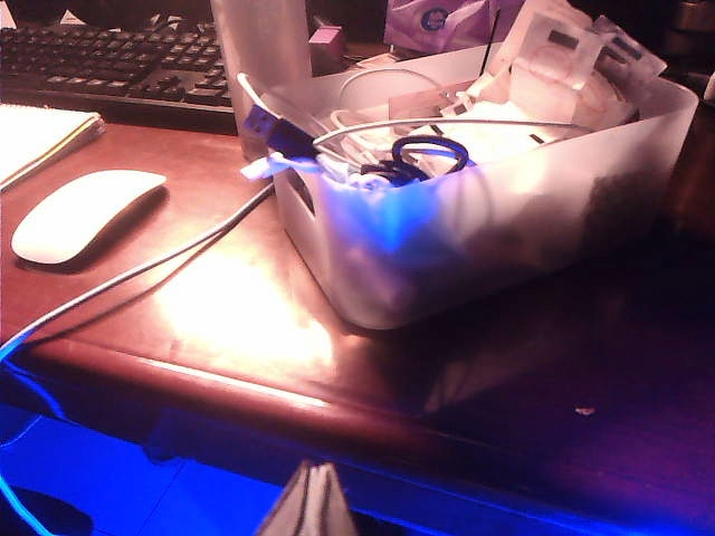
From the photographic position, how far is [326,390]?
0.767ft

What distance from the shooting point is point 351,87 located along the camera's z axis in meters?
0.332

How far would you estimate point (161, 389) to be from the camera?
9.45 inches

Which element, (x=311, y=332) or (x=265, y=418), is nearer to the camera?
(x=265, y=418)

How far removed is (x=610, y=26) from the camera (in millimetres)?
271

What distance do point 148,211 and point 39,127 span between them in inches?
6.96

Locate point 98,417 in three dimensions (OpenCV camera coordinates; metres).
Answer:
(-0.139, 0.077, 0.264)

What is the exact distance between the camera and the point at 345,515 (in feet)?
0.264

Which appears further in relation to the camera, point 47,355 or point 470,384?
point 47,355

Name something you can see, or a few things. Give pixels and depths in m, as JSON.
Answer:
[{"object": "keyboard", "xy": [112, 61], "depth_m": 0.547}, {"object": "mouse", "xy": [84, 213], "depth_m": 0.343}]

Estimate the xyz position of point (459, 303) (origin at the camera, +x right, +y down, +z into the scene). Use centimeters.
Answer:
(5.0, 1.8, 27.2)

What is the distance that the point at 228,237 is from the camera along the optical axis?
1.102 feet

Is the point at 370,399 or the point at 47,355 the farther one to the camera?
the point at 47,355

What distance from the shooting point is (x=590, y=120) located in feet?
0.892

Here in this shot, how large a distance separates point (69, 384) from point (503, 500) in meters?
0.214

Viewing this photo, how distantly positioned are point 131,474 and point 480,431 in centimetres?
104.6

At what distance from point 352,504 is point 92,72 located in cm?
51.0

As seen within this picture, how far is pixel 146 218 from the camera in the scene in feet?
1.160
